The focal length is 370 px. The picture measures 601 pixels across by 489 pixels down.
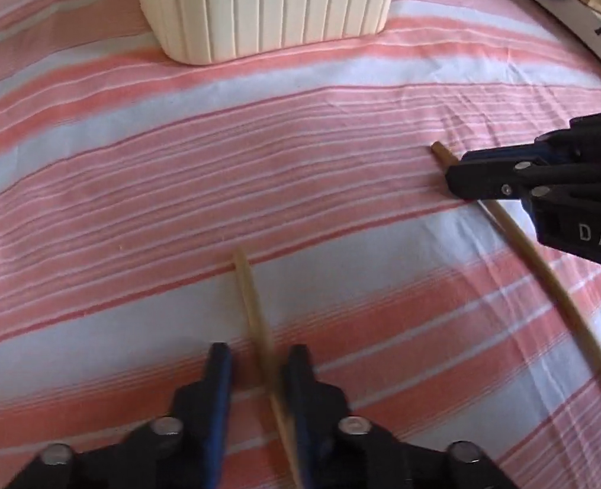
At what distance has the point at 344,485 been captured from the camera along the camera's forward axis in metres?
0.064

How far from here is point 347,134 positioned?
6.85 inches

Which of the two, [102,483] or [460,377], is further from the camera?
[460,377]

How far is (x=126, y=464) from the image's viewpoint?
5.7cm

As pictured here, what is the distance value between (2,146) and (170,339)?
6.05 inches

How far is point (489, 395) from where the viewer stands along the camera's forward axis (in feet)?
0.409

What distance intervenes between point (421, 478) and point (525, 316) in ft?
0.364

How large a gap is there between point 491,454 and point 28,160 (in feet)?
0.833

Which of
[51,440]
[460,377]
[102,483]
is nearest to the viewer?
[102,483]

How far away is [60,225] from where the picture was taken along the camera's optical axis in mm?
135

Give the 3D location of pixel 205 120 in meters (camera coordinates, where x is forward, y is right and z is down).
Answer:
(0.169, -0.045, -0.062)

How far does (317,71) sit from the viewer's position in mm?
195

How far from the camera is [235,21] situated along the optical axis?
173 mm

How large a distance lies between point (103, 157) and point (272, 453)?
0.485ft

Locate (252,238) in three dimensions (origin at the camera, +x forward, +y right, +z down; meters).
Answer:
(0.143, -0.019, -0.002)

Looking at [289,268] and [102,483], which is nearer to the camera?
[102,483]

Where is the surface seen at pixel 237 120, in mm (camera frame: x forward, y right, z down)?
(171, -30, -61)

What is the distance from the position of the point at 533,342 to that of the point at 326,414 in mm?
114

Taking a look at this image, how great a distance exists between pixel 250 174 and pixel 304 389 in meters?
0.097

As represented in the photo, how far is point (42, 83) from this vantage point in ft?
0.568

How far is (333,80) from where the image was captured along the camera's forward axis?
0.193m

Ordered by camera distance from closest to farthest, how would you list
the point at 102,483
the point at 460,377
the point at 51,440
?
the point at 102,483 → the point at 51,440 → the point at 460,377

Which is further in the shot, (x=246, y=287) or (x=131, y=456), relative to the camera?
(x=246, y=287)
